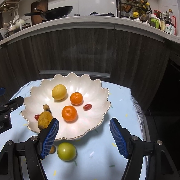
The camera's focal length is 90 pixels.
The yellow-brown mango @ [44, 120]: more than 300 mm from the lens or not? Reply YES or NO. NO.
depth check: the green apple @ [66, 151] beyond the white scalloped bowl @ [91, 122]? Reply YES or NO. NO.
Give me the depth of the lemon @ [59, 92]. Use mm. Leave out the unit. 315
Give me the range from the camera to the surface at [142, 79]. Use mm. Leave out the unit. 609
